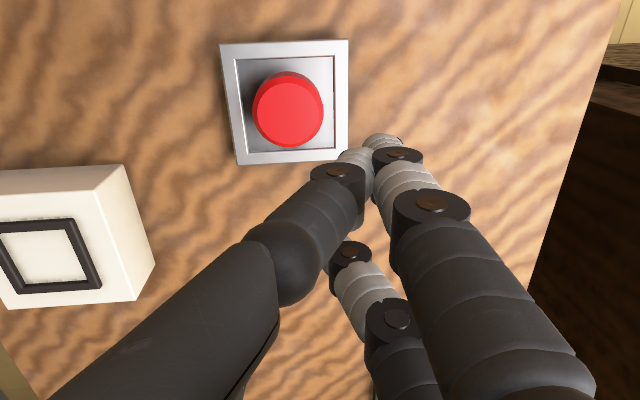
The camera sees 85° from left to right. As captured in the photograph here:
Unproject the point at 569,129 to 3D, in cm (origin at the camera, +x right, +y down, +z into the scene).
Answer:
(22.4, -6.3, 31.6)

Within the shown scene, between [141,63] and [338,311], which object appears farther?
[338,311]

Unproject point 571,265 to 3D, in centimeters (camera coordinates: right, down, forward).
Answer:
(45.2, 11.8, 63.3)

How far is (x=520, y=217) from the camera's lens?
35.9cm

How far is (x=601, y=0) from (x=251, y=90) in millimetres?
275

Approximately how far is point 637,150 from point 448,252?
609 millimetres

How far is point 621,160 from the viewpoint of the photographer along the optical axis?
52.2cm

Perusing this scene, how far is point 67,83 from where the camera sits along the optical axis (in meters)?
0.270

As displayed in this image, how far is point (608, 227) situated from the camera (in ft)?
1.808

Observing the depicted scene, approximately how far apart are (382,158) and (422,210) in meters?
0.034

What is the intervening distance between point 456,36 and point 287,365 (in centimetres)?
40.3

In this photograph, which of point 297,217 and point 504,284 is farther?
point 297,217

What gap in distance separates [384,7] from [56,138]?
281 mm

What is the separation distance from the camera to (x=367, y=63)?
0.278 metres

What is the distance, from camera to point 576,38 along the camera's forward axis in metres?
0.280

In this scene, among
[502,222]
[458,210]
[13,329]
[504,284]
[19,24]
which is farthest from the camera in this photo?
[13,329]

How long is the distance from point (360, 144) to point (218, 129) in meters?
0.122

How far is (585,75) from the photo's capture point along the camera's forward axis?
0.965 feet

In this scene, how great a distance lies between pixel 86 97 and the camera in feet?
0.905

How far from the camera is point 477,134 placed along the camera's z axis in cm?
31.3

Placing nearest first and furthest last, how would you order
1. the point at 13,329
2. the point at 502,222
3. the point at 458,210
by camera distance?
the point at 458,210 < the point at 502,222 < the point at 13,329

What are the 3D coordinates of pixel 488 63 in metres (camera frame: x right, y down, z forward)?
(0.136, -0.110, 0.284)

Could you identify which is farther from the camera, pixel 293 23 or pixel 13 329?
pixel 13 329
